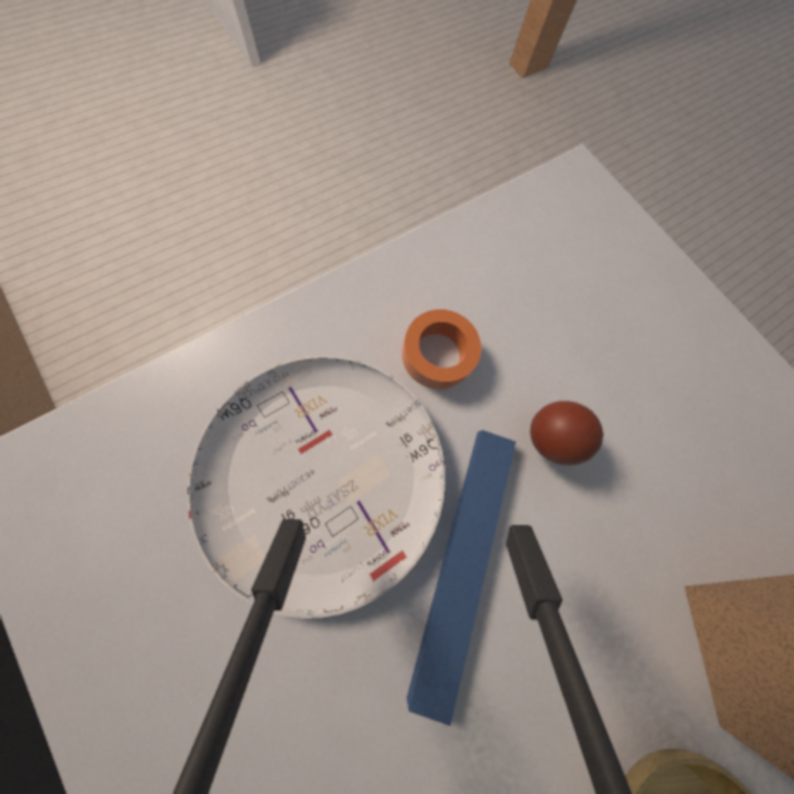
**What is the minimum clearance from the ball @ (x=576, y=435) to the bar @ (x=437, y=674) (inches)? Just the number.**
0.3

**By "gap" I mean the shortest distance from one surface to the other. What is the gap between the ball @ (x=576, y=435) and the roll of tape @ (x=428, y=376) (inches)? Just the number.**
1.9

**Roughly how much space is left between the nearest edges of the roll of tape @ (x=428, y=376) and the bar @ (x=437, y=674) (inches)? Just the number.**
1.4

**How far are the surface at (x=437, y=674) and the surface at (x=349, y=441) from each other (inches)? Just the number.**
5.2

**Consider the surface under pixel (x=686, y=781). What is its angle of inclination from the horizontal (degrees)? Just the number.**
0

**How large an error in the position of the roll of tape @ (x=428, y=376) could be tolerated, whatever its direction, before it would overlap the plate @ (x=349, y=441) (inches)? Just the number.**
0.5

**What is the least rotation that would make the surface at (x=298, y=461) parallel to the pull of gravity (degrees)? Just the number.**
90

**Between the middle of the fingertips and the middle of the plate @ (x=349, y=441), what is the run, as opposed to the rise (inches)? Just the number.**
2.0

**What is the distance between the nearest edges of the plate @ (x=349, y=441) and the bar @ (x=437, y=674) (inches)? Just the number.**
0.5

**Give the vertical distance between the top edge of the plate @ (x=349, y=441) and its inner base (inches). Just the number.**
0.4

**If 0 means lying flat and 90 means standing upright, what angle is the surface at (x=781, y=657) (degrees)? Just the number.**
90

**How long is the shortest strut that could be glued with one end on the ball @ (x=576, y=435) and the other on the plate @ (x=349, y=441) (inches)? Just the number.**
2.2

